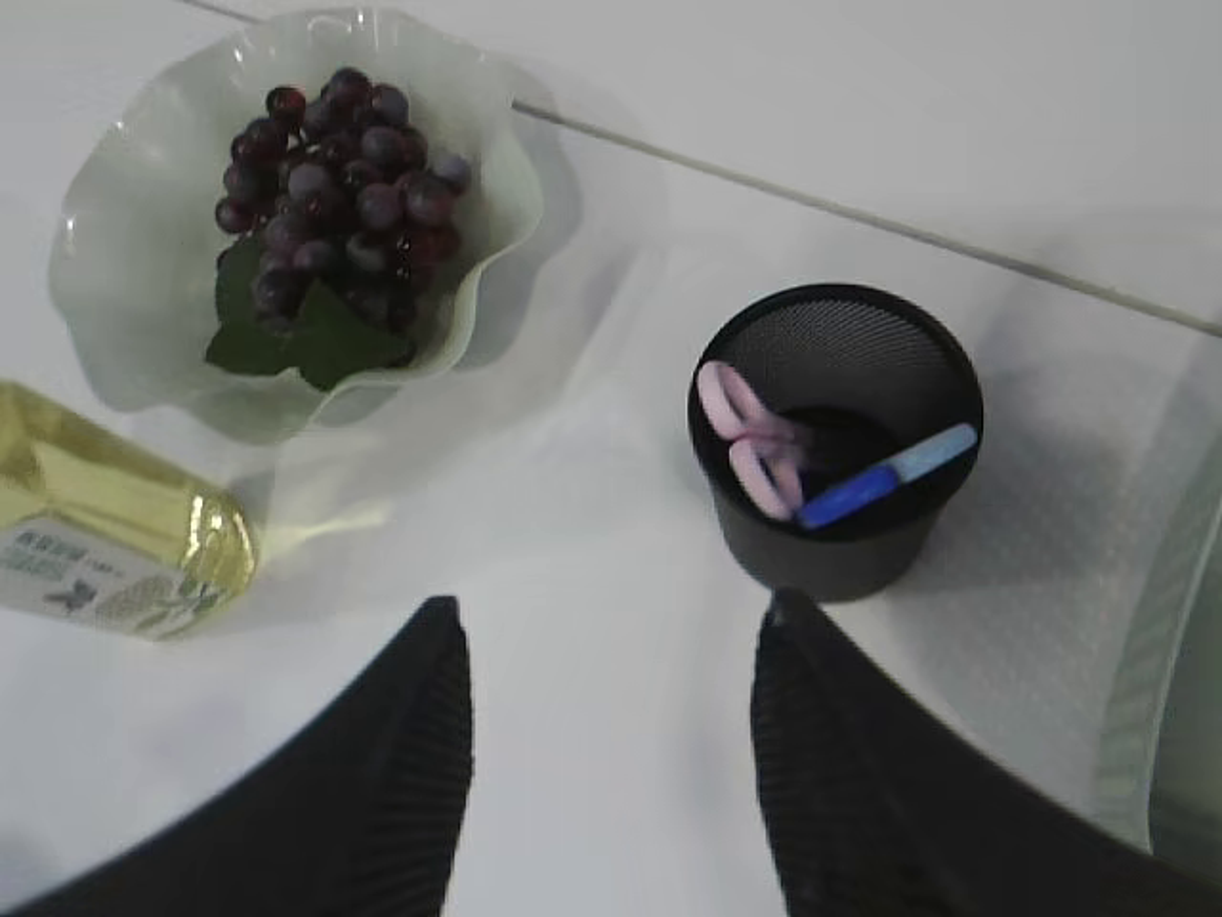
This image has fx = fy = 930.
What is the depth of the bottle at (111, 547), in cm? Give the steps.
Actual size ≈ 6.6 cm
Endpoints: (94, 625), (134, 446)
Apparent size = √((134 - 94)² + (625 - 446)²) = 183 px
Distance = focal length × actual size / apparent size = 930 × 6.6 / 183 = 33.5 cm
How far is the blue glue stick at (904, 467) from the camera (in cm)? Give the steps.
Actual size ≈ 5.3 cm
Endpoints: (800, 523), (974, 431)
Apparent size = √((974 - 800)² + (523 - 431)²) = 197 px
Distance = focal length × actual size / apparent size = 930 × 5.3 / 197 = 25.0 cm
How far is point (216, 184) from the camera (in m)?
0.46
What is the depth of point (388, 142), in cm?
39.2
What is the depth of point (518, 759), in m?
0.35
